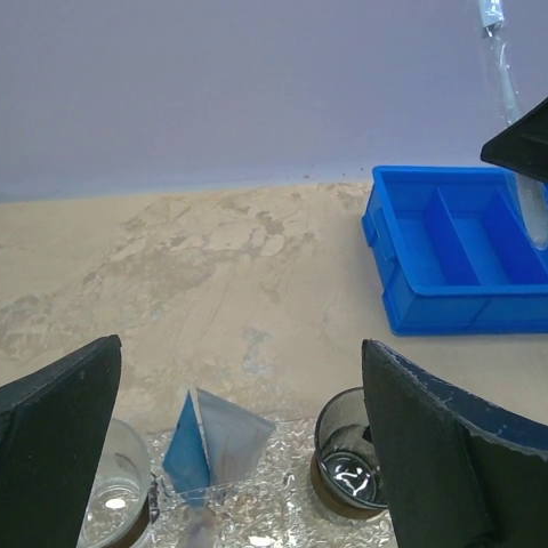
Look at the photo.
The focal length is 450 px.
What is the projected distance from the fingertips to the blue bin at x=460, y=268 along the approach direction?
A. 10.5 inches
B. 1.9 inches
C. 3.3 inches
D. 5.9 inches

A

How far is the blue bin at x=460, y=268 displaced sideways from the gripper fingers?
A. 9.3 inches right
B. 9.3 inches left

A

